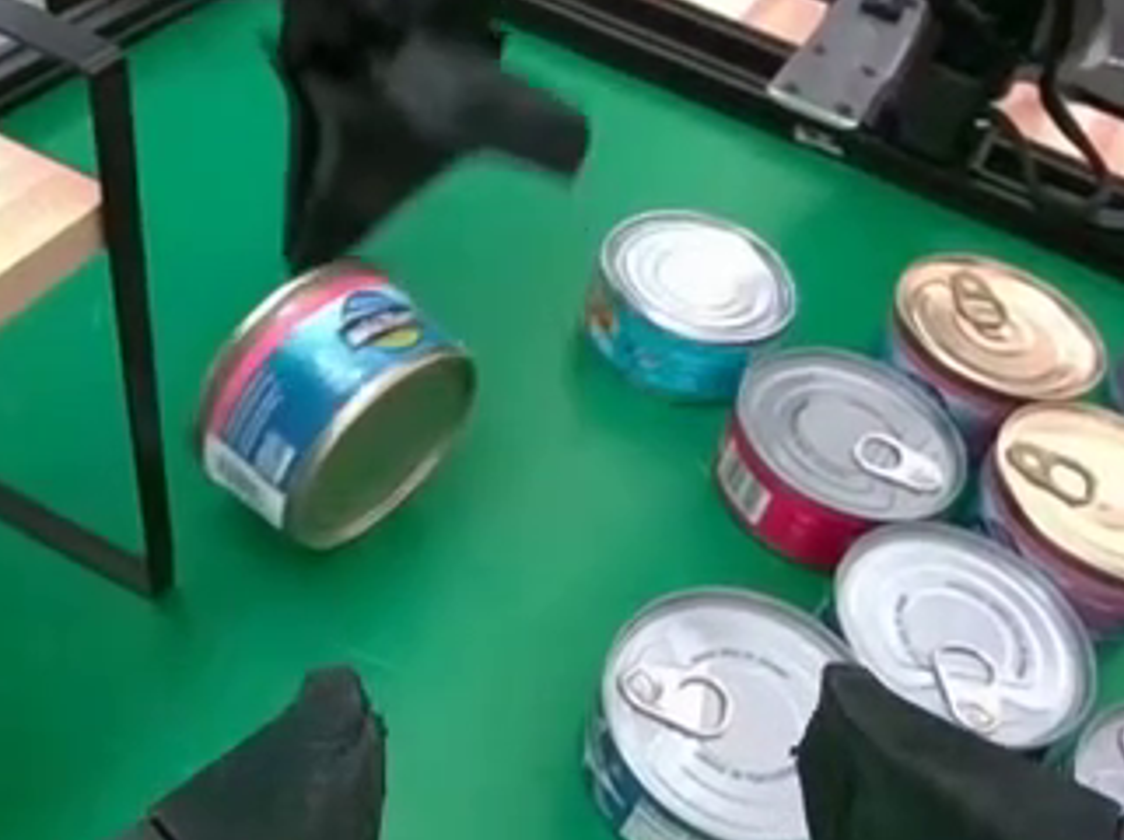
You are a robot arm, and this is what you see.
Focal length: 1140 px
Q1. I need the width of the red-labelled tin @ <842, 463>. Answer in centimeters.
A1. I'd estimate 8 centimeters.

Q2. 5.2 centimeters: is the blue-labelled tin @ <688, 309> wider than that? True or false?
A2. True.

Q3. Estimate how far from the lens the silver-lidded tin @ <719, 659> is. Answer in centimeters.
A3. About 34 centimeters from the camera.

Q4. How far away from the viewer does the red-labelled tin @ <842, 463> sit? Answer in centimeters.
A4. The depth is 40 centimeters.

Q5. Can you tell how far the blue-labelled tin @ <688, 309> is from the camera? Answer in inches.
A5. I'd estimate 18 inches.

